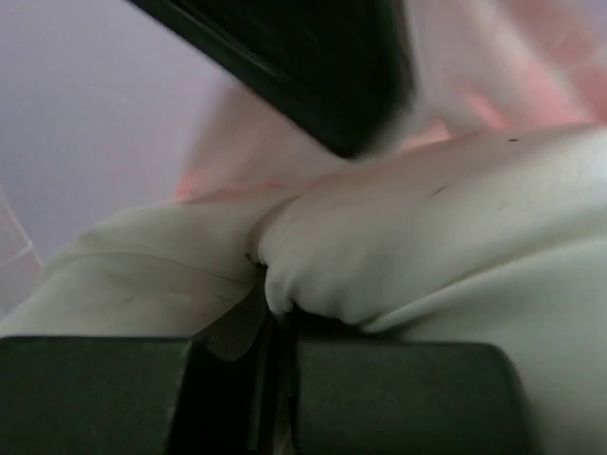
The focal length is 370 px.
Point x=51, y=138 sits 625 millimeters from the camera.
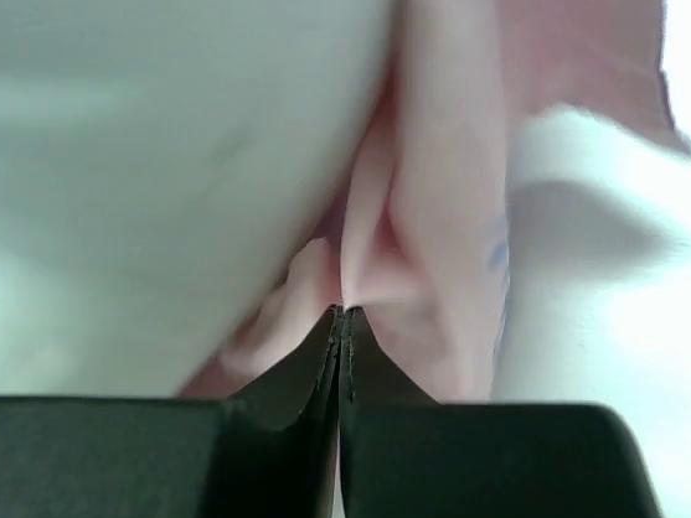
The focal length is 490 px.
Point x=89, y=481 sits 31 millimeters from the camera.
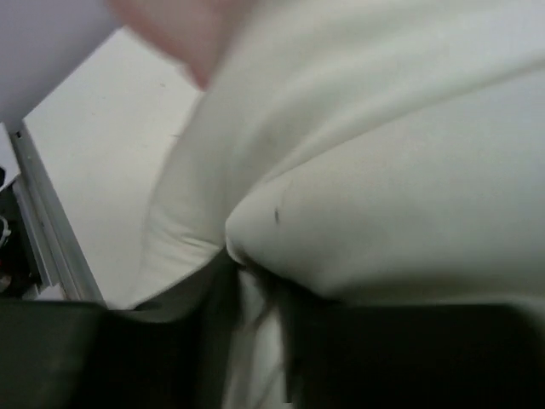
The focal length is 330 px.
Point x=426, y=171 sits 80 millimeters from the camera.
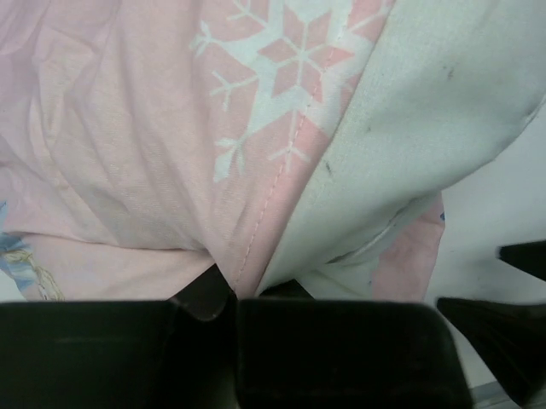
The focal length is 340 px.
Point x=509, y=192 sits 398 millimeters from the camera.
